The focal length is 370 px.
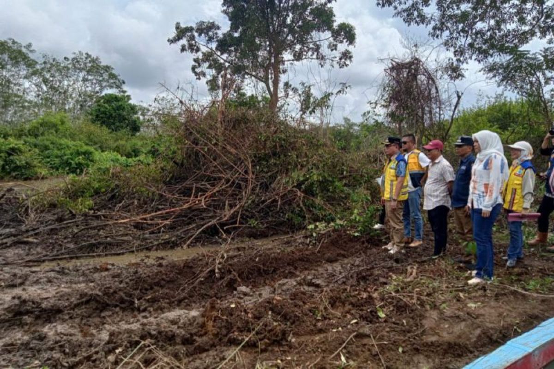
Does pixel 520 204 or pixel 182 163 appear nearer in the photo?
pixel 520 204

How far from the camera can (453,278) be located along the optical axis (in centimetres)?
429

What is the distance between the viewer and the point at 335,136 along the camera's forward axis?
37.6ft

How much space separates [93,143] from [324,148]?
15.5 meters

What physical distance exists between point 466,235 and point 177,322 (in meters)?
3.83

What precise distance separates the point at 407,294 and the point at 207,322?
2.05 metres

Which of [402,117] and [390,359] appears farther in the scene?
[402,117]

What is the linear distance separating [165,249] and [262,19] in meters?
14.5

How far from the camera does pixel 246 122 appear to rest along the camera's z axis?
363 inches

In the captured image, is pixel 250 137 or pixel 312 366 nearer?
pixel 312 366

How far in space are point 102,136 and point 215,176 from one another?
583 inches

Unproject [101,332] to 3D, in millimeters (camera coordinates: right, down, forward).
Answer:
(-1577, 1333, 3307)

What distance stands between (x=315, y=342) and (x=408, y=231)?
3295 millimetres

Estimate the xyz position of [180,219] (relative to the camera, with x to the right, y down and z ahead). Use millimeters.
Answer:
(-1944, 710, 7402)

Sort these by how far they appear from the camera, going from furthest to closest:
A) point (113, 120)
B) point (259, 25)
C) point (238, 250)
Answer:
point (113, 120) → point (259, 25) → point (238, 250)

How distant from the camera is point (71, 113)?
30469 millimetres

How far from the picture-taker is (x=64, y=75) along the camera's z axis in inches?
1214

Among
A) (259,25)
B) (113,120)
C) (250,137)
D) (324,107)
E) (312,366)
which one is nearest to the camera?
(312,366)

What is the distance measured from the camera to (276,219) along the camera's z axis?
24.9 feet

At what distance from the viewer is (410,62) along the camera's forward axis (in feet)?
29.9

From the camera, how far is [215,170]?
8.45m

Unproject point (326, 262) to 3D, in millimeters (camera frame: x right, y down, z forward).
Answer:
(724, 1135, 5371)

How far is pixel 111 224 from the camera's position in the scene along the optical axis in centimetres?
719
